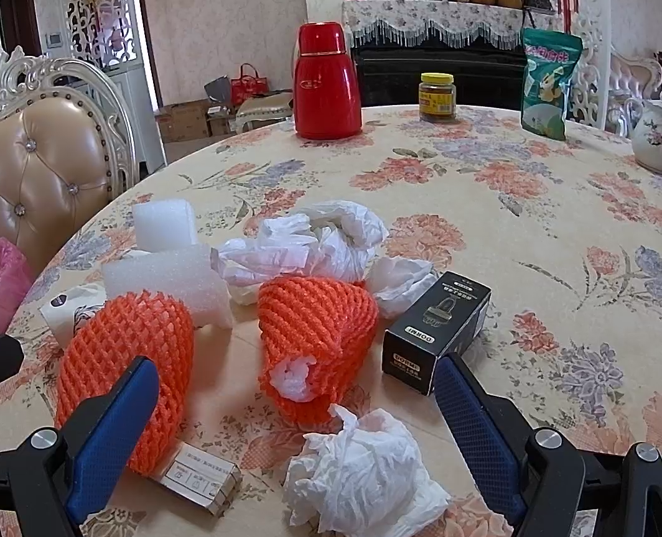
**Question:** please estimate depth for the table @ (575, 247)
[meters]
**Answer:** Around 0.370 m

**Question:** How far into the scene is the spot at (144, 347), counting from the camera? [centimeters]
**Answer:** Around 19.6 cm

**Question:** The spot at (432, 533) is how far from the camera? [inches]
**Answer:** Around 6.3 in

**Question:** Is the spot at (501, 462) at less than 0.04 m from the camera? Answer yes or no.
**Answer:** No

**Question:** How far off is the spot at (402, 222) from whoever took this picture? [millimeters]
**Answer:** Around 432 mm

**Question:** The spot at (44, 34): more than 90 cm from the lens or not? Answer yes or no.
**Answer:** Yes

